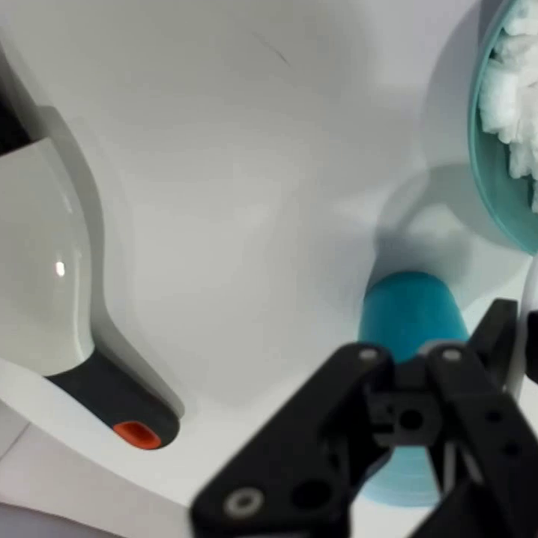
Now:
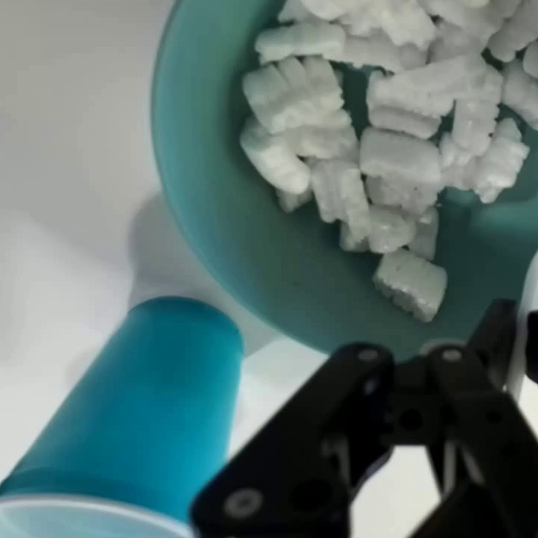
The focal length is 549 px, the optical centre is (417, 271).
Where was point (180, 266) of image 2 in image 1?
[411, 244]
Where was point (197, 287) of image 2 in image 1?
[419, 260]
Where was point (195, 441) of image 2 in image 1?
hidden
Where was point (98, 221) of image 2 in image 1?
[354, 217]
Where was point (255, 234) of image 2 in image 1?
[505, 190]
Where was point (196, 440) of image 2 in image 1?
hidden
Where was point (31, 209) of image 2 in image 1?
[306, 215]
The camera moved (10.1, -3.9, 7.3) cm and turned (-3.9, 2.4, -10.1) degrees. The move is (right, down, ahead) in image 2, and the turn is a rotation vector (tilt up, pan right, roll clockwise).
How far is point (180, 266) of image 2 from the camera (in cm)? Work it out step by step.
Match in image 1: (411, 244)
Lens distortion: small
With the camera's turn undone = (411, 244) rotated by (3.9, -2.4, 10.1) degrees = (396, 204)
Parallax in x = 396 - 180 = 216 px
Pixels from centre = 396 - 417 = -21 px
Depth = (focal length * move right - pixels from centre * move ahead) / parallax = (549 * 10.1 - (-21) * 7.3) / 216 = (5544.9 - (-153.3)) / 216 = 5698.2 / 216 = 26.4 cm
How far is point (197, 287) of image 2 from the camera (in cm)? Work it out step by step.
Match in image 1: (419, 260)
Lens distortion: small
With the camera's turn undone = (419, 260) rotated by (3.9, -2.4, 10.1) degrees = (401, 221)
Parallax in x = 401 - 197 = 204 px
Pixels from centre = 401 - 417 = -16 px
Depth = (focal length * move right - pixels from centre * move ahead) / parallax = (549 * 10.1 - (-16) * 7.3) / 204 = (5544.9 - (-116.8)) / 204 = 5661.7 / 204 = 27.8 cm
